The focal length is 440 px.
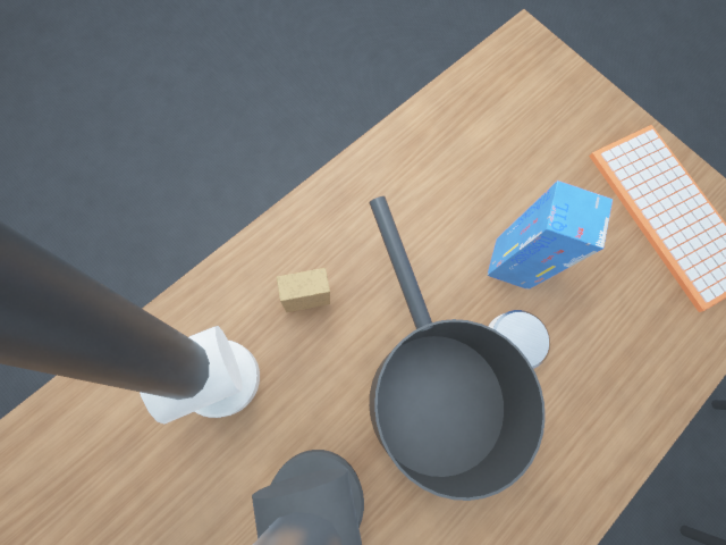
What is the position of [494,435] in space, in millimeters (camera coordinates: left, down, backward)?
(-181, 225, -603)

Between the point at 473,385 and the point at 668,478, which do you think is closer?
the point at 473,385

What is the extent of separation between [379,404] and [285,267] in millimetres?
241

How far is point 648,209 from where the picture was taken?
70.4 centimetres

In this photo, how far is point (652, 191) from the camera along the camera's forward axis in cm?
71.7

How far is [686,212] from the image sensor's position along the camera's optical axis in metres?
0.710

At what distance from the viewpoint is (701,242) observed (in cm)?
69.6

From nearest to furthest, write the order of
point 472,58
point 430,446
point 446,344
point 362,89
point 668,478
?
1. point 430,446
2. point 446,344
3. point 472,58
4. point 668,478
5. point 362,89

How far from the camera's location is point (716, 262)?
688 mm

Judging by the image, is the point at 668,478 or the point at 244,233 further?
the point at 668,478

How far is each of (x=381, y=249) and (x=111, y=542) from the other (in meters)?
0.519

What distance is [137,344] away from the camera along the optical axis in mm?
284

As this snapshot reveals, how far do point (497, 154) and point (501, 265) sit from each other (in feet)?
0.727

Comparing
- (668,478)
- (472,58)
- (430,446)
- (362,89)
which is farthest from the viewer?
(362,89)

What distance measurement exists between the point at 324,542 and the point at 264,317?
0.343 m

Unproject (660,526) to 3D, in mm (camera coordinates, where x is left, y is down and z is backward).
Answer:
(-836, 712, -1223)

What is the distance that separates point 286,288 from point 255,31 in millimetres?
1394

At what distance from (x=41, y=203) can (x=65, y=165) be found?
14.3 cm

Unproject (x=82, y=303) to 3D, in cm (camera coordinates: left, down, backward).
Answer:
(14.4, 1.6, -22.4)

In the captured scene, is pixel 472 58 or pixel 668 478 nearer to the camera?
pixel 472 58

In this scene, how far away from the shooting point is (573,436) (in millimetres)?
614

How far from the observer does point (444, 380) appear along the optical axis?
2.030 ft

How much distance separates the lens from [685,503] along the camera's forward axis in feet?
4.082
